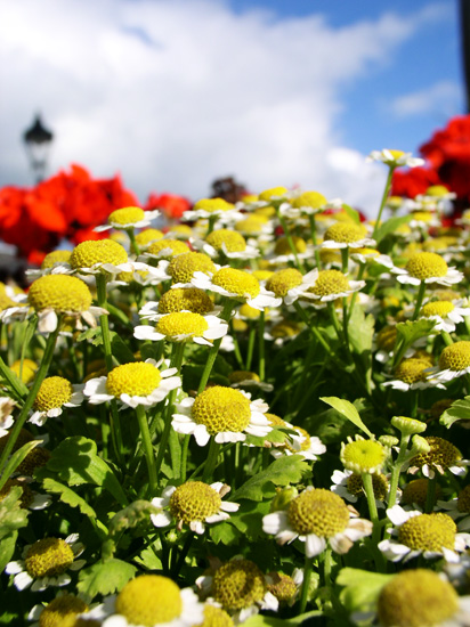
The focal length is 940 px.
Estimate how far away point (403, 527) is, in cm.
17.5
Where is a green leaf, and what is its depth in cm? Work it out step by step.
Location: (83, 466)
Opposite edges: (55, 449), (127, 499)
Apparent size = sqrt((127 - 55)^2 + (499 - 449)^2) = 88 px
Physical size: about 1.8 cm
Depth = focal length * physical size / apparent size = 940 * 1.8 / 88 = 19.2 cm
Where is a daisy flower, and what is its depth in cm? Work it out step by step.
Location: (317, 522)
Opposite edges: (262, 519), (371, 526)
Apparent size = sqrt((371 - 262)^2 + (526 - 519)^2) = 109 px
Physical size: about 1.9 cm
Depth = focal length * physical size / apparent size = 940 * 1.9 / 109 = 16.4 cm
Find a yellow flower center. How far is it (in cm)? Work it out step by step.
Location: (59, 294)
Opposite edges: (29, 292), (90, 295)
Apparent size = sqrt((90 - 29)^2 + (295 - 292)^2) = 61 px
Physical size: about 1.2 cm
Depth = focal length * physical size / apparent size = 940 * 1.2 / 61 = 18.5 cm
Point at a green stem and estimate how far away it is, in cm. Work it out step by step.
Location: (147, 448)
Opposite edges: (140, 405), (154, 494)
Apparent size = sqrt((154 - 140)^2 + (494 - 405)^2) = 90 px
Physical size: about 1.8 cm
Depth = focal length * physical size / apparent size = 940 * 1.8 / 90 = 18.8 cm
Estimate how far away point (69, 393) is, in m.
0.213
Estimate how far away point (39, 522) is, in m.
0.212
